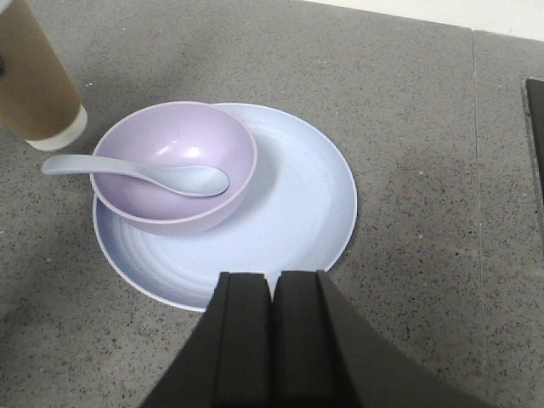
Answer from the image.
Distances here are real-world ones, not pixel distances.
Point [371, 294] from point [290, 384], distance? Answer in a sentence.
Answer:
Point [290, 384] lies at a distance from point [371, 294] of about 28.2 cm.
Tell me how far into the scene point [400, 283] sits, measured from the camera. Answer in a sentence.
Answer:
Point [400, 283] appears at a camera distance of 34.8 cm.
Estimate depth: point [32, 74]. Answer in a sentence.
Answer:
Seen from the camera, point [32, 74] lies at a depth of 31.0 cm.
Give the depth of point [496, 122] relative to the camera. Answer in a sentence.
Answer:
Relative to the camera, point [496, 122] sits at a depth of 47.4 cm.
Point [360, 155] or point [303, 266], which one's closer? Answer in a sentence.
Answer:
In the comparison between point [303, 266] and point [360, 155], the closer to the camera is point [303, 266].
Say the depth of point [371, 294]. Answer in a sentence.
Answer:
Measured from the camera, point [371, 294] is 34.1 cm away.
